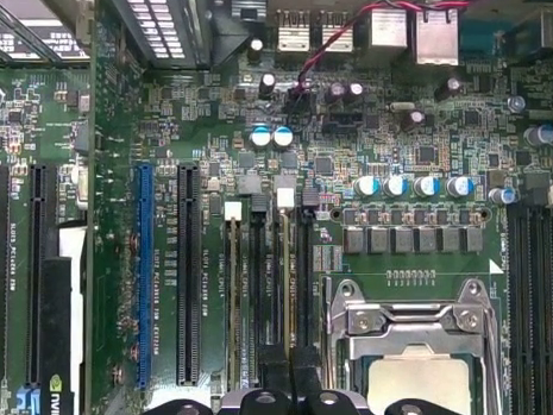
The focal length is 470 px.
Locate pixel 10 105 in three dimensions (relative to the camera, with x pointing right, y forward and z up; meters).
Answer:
(-0.114, 0.195, 0.044)

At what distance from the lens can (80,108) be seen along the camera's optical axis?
0.647 ft

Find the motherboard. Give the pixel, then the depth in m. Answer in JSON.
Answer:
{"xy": [177, 132], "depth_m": 0.201}

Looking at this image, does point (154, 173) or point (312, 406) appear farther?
point (154, 173)

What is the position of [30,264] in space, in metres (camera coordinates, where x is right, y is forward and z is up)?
(-0.103, 0.193, -0.024)

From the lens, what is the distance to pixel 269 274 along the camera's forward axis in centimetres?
20.1

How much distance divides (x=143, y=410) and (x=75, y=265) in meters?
0.096

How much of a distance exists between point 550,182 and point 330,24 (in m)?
0.121

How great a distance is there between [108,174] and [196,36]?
6.2 centimetres

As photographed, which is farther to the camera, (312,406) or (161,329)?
(161,329)

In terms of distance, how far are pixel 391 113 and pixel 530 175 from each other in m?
0.065

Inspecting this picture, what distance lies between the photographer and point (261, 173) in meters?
0.204

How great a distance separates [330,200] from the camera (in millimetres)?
206

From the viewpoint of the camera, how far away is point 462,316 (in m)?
0.205

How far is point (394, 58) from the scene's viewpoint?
19.5 cm

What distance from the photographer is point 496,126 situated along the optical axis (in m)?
0.213

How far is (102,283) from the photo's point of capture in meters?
0.137
